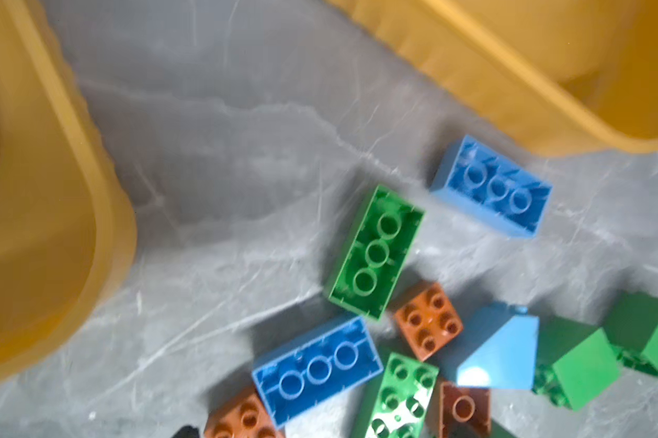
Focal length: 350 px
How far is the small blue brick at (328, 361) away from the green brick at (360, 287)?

4 centimeters.

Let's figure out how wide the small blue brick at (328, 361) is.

4 centimeters.

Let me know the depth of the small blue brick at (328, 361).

19 centimeters.

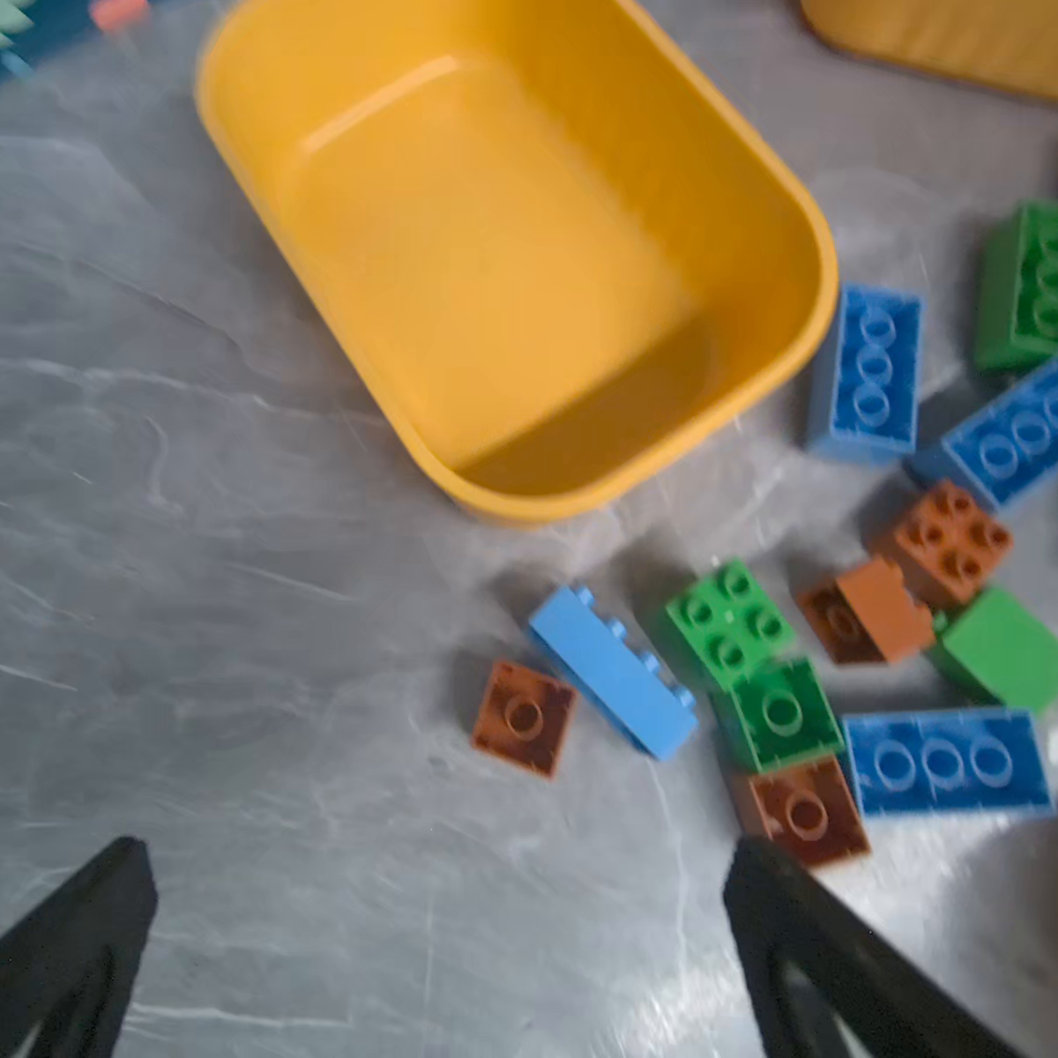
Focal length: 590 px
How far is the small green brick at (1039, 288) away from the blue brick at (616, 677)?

23 centimeters.

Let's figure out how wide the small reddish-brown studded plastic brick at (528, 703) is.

3 centimeters.

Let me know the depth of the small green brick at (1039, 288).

24 centimeters.

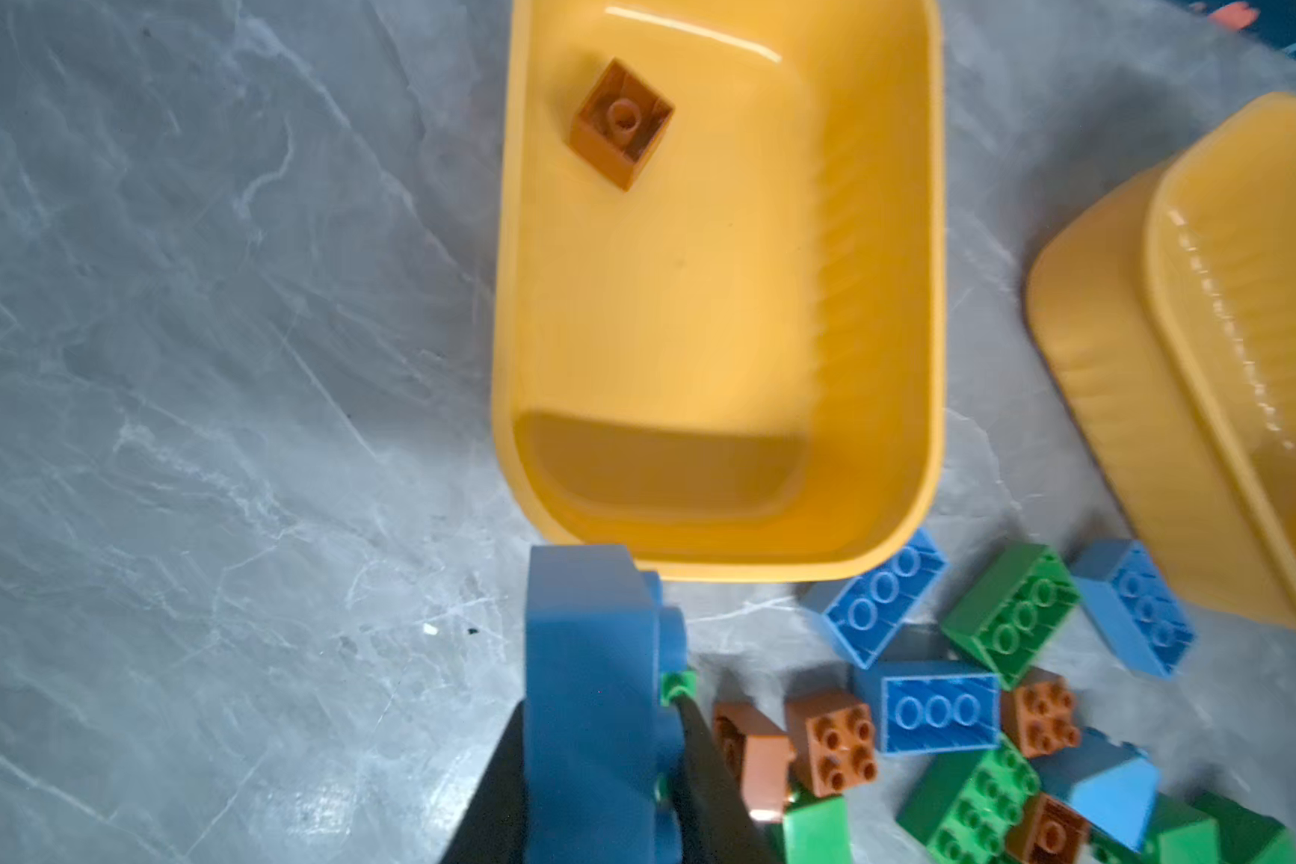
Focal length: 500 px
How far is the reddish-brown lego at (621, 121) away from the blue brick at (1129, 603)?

35 centimeters.

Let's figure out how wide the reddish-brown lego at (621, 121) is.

3 centimeters.

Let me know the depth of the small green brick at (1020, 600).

25 centimeters.

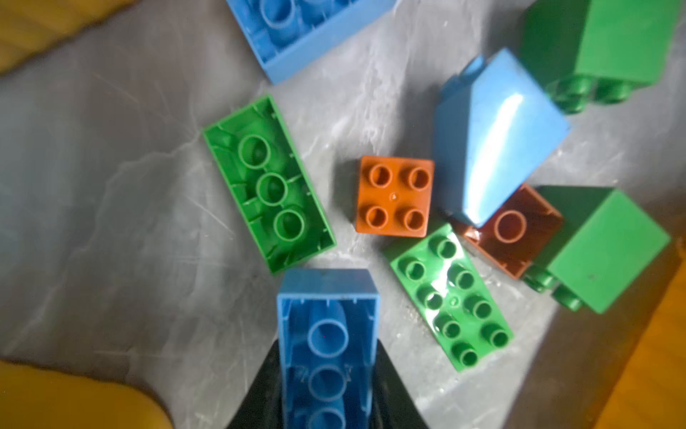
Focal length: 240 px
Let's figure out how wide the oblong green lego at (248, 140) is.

3 centimeters.

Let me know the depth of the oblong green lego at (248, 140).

10 centimeters.

